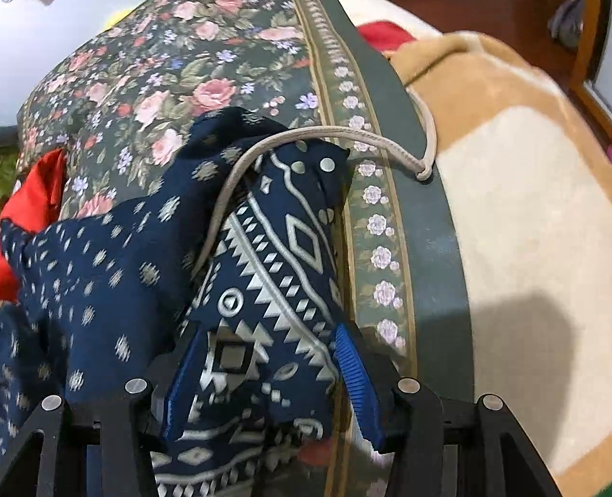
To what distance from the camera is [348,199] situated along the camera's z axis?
0.548ft

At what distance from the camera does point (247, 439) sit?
101mm

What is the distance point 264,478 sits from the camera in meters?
0.102

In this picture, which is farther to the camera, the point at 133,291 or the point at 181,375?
the point at 133,291

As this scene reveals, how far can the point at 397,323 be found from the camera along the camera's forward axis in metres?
0.130

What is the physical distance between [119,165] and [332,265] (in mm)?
238

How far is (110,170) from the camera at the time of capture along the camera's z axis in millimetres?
246

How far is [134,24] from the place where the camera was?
42.8 cm

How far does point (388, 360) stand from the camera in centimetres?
9.0

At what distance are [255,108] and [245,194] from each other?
112mm

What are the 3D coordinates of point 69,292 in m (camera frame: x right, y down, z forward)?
(-0.163, 0.031, 0.157)

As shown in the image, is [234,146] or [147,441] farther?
[234,146]

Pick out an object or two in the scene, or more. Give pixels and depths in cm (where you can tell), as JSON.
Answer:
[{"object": "navy garment", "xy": [95, 284], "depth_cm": 14.1}, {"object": "beige cord", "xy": [326, 135]}, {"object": "bed", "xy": [418, 207], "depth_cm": 14.8}]

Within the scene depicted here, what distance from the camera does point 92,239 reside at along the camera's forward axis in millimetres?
174

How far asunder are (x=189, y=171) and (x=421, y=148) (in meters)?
0.126

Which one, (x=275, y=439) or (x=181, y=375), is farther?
(x=275, y=439)

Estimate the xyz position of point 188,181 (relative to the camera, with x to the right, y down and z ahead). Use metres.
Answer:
(-0.055, -0.032, 0.132)

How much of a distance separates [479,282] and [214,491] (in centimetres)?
14.4
